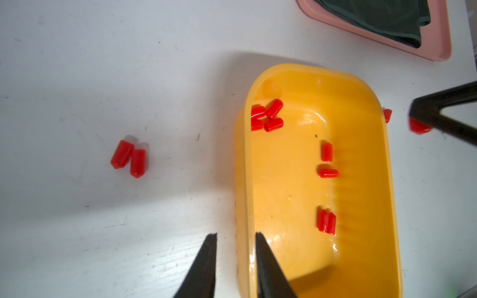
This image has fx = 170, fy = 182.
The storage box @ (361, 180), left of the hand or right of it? From what I can see, right.
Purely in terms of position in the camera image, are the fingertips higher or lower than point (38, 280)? The fingertips are higher in the camera image.
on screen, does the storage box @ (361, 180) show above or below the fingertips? The storage box @ (361, 180) appears above the fingertips in the picture.
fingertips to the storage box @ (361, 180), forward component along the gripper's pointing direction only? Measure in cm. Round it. About 9 cm.
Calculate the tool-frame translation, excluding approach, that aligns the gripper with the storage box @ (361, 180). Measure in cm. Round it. It's 15 cm right and 3 cm down.
